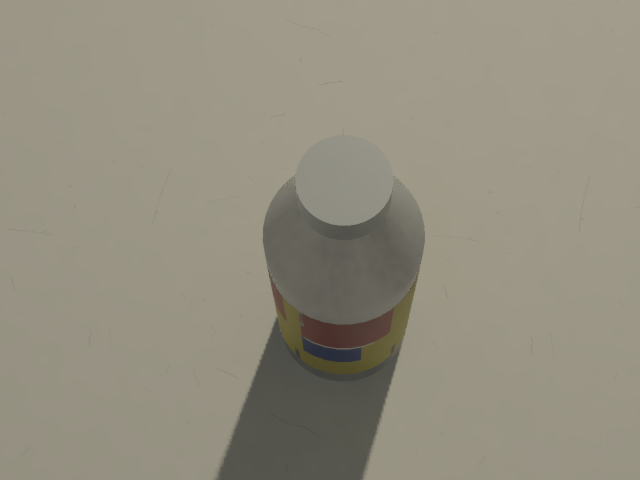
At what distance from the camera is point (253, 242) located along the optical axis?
0.493 metres

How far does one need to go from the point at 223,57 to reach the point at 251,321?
0.440ft

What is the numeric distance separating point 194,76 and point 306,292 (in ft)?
0.639

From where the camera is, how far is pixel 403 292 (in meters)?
0.374

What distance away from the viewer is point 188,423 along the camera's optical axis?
465 millimetres

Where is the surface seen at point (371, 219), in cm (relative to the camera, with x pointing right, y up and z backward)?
(1.6, 0.6, -32.5)

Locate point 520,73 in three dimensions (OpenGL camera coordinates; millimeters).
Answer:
(97, 80, -519)

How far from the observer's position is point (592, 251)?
0.488 meters

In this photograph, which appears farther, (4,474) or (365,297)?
(4,474)

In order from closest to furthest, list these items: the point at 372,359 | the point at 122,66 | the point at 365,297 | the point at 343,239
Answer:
1. the point at 343,239
2. the point at 365,297
3. the point at 372,359
4. the point at 122,66

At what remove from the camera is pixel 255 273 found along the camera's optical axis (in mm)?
488

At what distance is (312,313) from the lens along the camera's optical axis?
1.229ft

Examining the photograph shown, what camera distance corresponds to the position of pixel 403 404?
46.7 centimetres

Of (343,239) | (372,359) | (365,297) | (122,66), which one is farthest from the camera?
(122,66)

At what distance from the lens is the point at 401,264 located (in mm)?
361

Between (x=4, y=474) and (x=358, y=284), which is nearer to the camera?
(x=358, y=284)

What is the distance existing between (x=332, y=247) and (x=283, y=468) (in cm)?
15.0

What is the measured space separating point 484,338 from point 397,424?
0.055m

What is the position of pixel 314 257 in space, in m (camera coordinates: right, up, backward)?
(-0.002, -0.006, -0.350)

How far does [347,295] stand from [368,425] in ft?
0.401

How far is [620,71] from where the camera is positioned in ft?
1.701

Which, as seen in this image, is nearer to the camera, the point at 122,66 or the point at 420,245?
the point at 420,245

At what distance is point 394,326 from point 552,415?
98 mm
